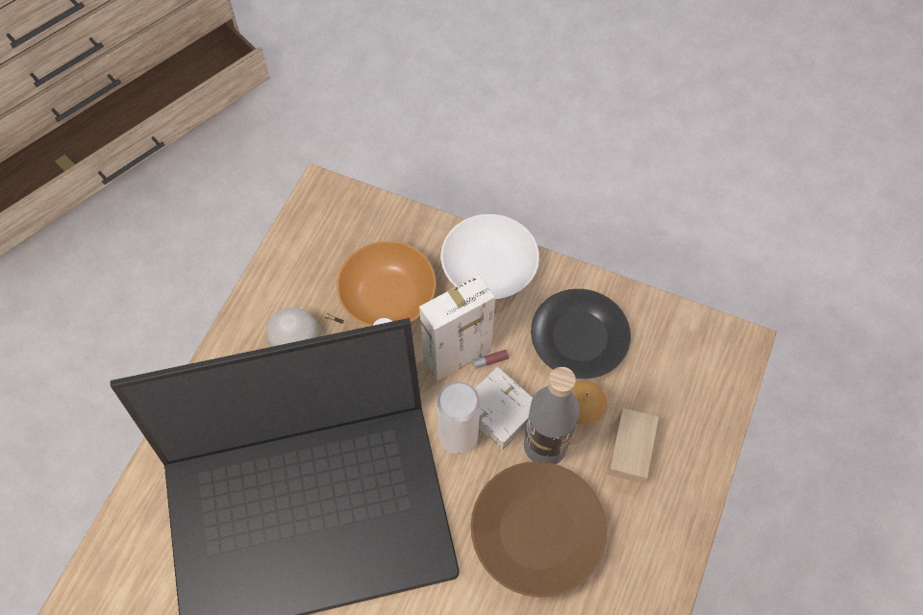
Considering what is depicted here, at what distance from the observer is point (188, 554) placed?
47.36 inches

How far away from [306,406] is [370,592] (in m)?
0.246

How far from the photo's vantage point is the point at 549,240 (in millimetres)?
2287

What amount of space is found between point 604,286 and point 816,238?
3.665ft

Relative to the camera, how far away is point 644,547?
122.1 centimetres

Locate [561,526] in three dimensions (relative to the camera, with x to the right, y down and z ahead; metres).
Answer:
(0.129, 0.283, 1.229)

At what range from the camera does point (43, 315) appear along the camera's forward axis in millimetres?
2193

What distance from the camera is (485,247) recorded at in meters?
1.417

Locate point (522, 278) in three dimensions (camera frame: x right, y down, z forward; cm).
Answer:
(8.9, -4.3, 138.0)

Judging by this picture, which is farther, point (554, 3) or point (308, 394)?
point (554, 3)

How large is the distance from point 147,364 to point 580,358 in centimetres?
118.9

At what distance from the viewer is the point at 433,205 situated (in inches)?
91.80

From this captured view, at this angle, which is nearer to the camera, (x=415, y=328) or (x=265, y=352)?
(x=265, y=352)

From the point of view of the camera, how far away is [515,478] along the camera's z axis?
49.00 inches

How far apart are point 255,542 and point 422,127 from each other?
57.34 inches

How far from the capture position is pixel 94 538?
1.224m

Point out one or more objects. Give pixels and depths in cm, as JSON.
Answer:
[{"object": "box", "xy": [502, 407], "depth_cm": 127.3}]

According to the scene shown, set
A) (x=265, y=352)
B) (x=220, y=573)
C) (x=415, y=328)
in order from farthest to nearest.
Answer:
(x=415, y=328)
(x=220, y=573)
(x=265, y=352)
